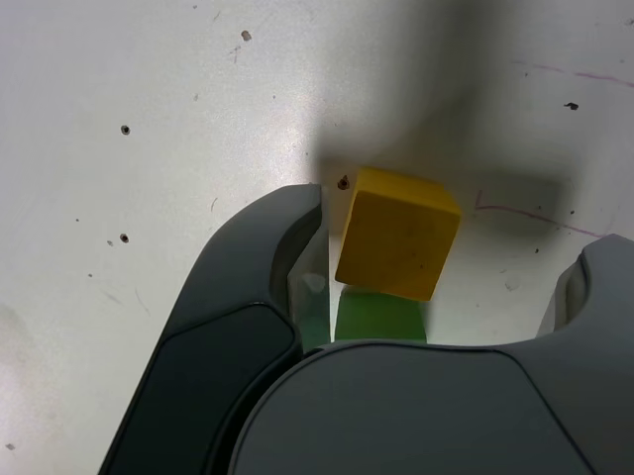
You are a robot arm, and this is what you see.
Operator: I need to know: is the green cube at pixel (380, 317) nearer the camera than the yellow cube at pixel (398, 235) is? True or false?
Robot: false
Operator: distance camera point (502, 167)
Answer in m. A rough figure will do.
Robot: Estimated at 0.17m.
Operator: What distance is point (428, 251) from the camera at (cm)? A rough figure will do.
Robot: I'd estimate 15cm.
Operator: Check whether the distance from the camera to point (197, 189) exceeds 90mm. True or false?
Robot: true
